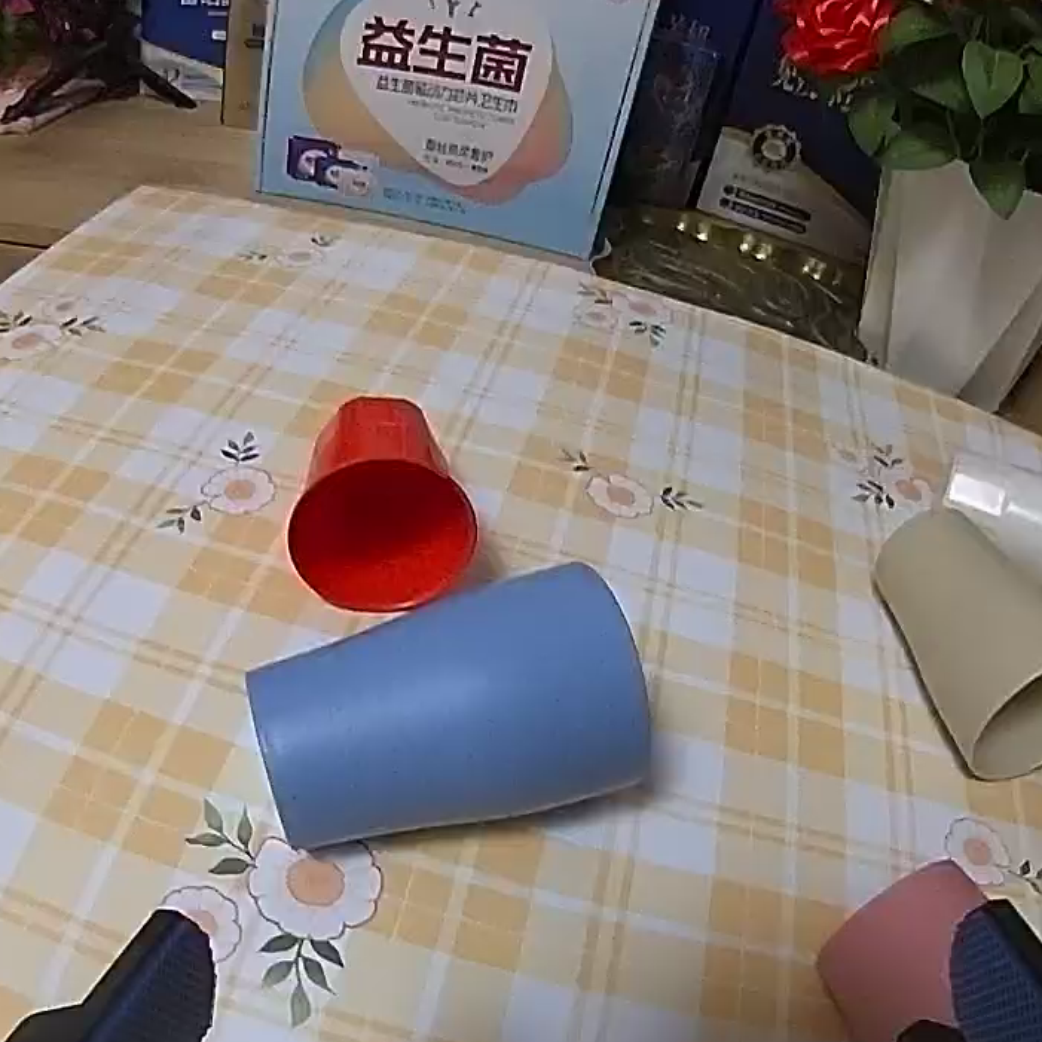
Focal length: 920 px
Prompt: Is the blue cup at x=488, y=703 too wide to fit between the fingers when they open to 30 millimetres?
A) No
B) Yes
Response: B) Yes

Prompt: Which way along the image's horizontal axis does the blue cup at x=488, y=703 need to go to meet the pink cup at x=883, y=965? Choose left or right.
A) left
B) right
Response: B) right

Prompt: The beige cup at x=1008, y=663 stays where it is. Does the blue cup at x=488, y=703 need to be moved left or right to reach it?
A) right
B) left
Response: A) right

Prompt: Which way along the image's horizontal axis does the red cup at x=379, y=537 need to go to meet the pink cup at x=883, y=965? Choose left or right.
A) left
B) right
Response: B) right

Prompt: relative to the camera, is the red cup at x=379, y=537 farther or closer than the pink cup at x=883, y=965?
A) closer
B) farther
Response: B) farther

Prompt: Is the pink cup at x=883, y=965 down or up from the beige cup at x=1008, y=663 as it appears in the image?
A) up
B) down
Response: B) down

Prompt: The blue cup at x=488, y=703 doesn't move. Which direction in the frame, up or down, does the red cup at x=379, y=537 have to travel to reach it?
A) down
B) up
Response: A) down

